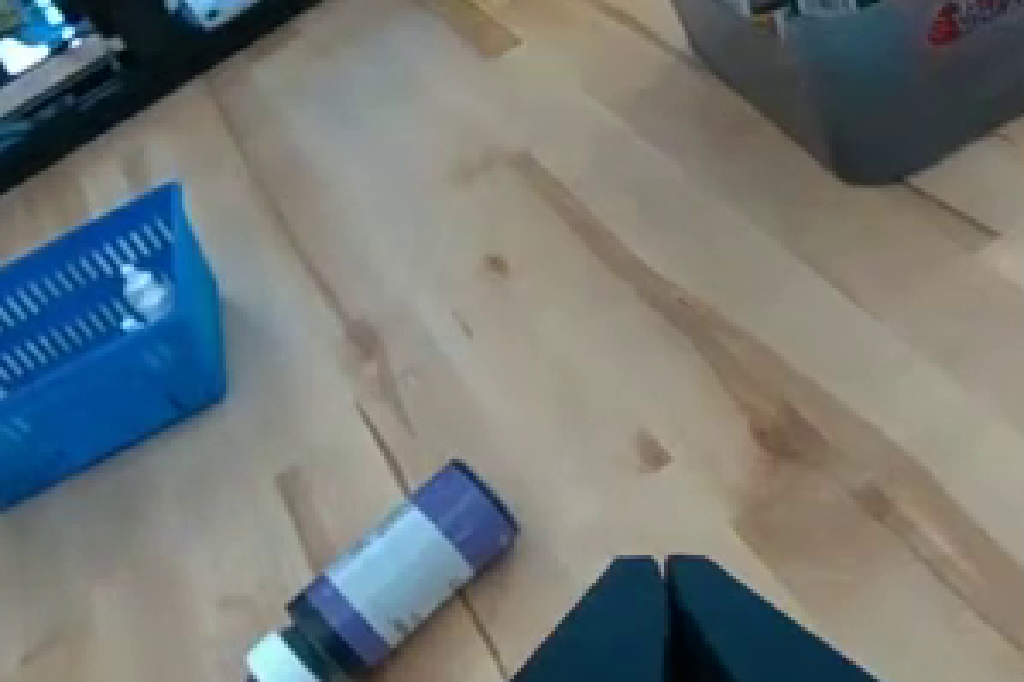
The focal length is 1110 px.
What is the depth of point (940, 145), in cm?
42.7
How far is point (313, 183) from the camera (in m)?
0.600
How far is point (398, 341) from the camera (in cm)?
48.4
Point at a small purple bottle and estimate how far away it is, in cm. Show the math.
Pixel: (433, 546)
Opposite edges: (316, 577), (387, 656)
Apparent span = sqrt((387 - 316)^2 + (656 - 577)^2) = 106 px
Actual span: about 3.4 cm
Depth = focal length * actual span / apparent span = 1110 * 3.4 / 106 = 35.6 cm
